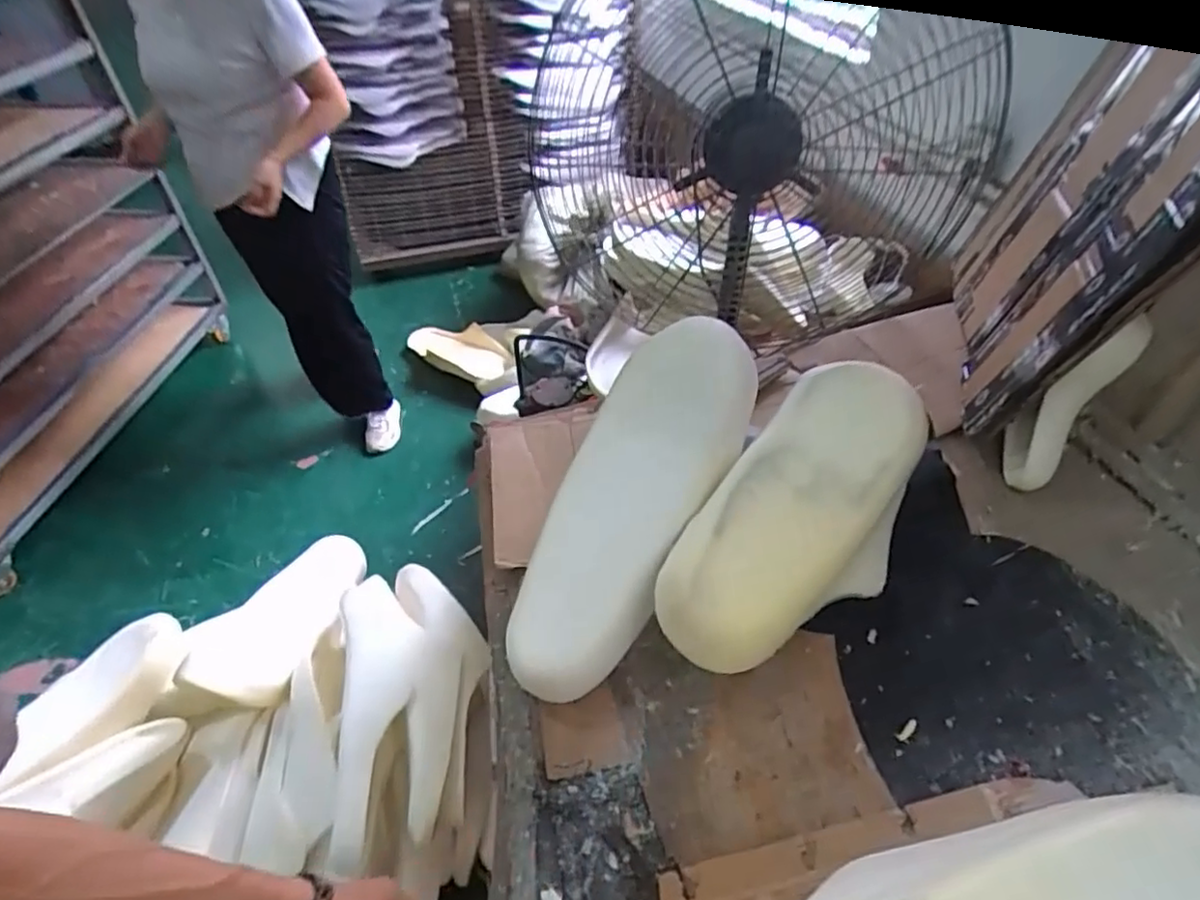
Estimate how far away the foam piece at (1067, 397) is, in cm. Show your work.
Edge pixels: (1141, 314), (1014, 489)
Physical span ~ 26.1 cm
Span in pixels = sqrt((1141 - 1014)**2 + (489 - 314)**2) = 216 px
Focal length ~ 640 px
Distance = focal length * physical span / span in pixels = 640 * 26.1 / 216 = 77.3 cm
